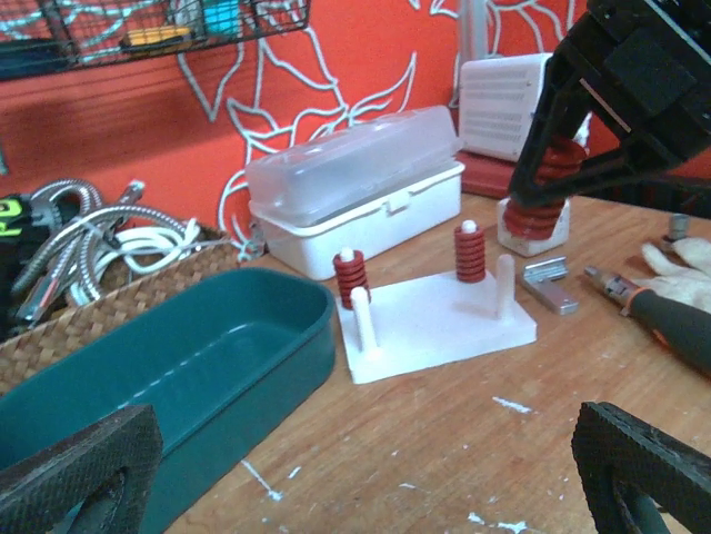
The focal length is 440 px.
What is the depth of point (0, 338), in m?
0.350
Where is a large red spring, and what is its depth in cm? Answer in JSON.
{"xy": [470, 247], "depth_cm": 41.7}
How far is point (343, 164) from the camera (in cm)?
48.7
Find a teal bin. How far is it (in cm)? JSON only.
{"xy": [226, 358], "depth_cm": 40.6}
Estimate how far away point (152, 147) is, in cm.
53.9
